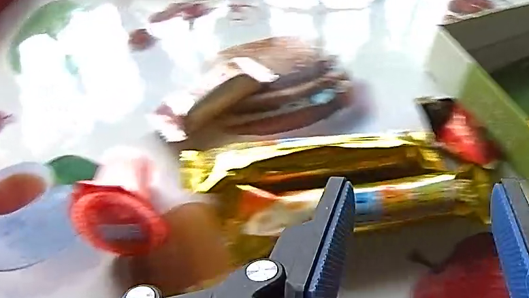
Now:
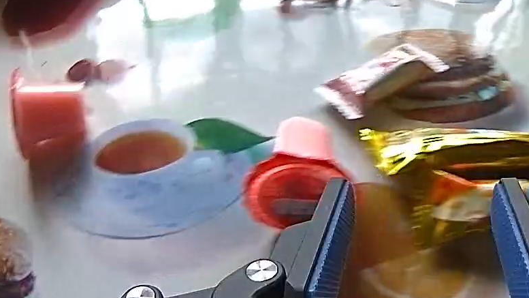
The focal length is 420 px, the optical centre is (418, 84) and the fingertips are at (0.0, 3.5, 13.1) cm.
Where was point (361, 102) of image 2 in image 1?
[185, 124]
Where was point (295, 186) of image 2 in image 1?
[106, 213]
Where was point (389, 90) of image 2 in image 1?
[216, 108]
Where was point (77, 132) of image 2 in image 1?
out of view
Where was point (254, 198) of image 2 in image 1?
[83, 226]
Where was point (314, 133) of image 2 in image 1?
[129, 161]
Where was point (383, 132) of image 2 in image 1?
[204, 152]
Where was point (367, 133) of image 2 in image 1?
[188, 154]
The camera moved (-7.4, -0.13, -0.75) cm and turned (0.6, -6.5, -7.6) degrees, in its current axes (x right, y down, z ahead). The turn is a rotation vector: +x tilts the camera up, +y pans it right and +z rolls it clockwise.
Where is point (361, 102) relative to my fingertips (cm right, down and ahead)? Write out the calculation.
Same point in image 1: (185, 124)
Lens distortion: too large to triangulate
Depth ≈ 21.9 cm
Right of the camera = (x - centre x) * depth / focal length = (361 - 418) * 21.9 / 420 = -3.0 cm
Down from the camera = (y - centre y) * depth / focal length = (102 - 84) * 21.9 / 420 = 0.9 cm
From the fingertips = (right, down, depth) - fingertips = (-3.0, 0.9, 21.9) - (0.0, 3.5, 13.1) = (-3.0, -2.6, 8.8) cm
Would closing now pinch that exact spot? no
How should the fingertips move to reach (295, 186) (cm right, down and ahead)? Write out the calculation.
Same point in image 1: (106, 213)
Lens distortion: too large to triangulate
Depth ≈ 15.6 cm
Right of the camera ≈ -4.8 cm
Down from the camera ≈ 4.0 cm
From the fingertips = (right, down, depth) - fingertips = (-4.8, 4.0, 15.6) - (0.0, 3.5, 13.1) = (-4.8, 0.5, 2.5) cm
Would closing now pinch that exact spot? no
